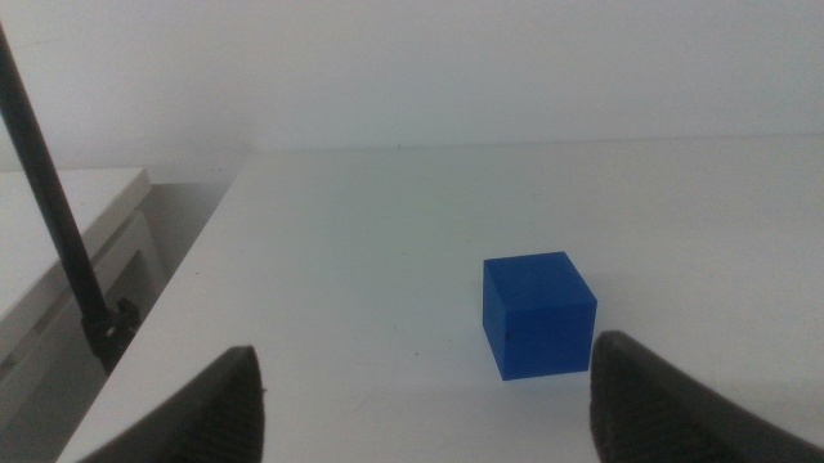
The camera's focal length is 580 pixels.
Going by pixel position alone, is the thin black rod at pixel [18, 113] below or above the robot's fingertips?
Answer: In the camera image, the thin black rod at pixel [18, 113] is above the robot's fingertips.
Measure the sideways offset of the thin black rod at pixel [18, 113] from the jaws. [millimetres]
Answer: It comes to 271 mm left.
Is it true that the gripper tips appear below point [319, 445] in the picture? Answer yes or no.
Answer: No.
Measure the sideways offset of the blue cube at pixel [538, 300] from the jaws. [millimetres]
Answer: It comes to 63 mm right.
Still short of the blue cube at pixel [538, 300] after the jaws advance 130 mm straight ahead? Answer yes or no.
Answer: Yes.
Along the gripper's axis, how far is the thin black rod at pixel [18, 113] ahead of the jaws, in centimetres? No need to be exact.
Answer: Something like 30 cm.
